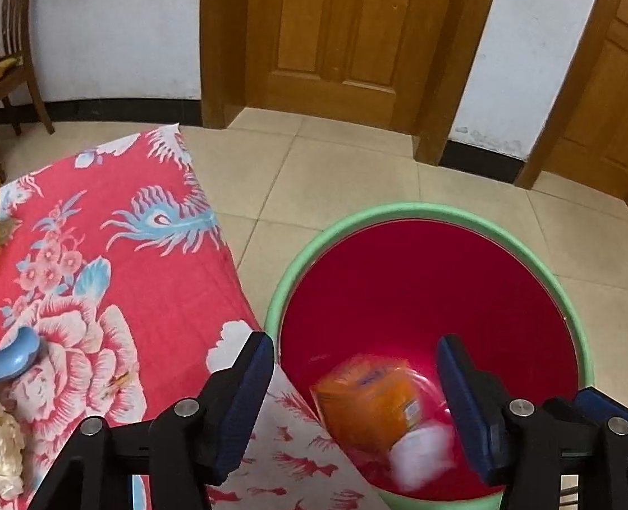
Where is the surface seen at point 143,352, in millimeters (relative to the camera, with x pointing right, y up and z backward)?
(-94, -53, -168)

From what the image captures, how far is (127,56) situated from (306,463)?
1.60 m

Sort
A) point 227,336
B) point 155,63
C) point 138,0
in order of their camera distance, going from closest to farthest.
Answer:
point 227,336
point 138,0
point 155,63

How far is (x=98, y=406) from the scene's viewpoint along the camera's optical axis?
0.14m

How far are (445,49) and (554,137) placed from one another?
0.55 metres

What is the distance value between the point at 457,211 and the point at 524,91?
42.69 inches

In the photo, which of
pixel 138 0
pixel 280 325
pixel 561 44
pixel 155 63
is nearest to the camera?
pixel 280 325

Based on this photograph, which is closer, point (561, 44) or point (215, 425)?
point (215, 425)

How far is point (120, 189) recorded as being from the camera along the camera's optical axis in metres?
0.25

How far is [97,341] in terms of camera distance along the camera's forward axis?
16.8 cm

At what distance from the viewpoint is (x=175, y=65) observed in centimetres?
118.3

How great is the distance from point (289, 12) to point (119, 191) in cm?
126.5

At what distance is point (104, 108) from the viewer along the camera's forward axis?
1346 mm

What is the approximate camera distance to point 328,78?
132.5 centimetres

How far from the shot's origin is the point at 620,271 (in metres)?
1.00

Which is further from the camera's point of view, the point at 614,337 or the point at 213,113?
the point at 213,113

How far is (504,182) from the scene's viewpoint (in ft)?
4.20

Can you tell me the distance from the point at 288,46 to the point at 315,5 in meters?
0.21

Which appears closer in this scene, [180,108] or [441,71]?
[441,71]

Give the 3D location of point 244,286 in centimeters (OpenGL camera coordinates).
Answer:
(-18.0, -8.0, -88.0)

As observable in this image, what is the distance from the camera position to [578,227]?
1142 millimetres

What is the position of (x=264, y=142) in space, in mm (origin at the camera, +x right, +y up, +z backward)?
(-201, 437, -1307)

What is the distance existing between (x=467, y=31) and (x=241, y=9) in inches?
33.84
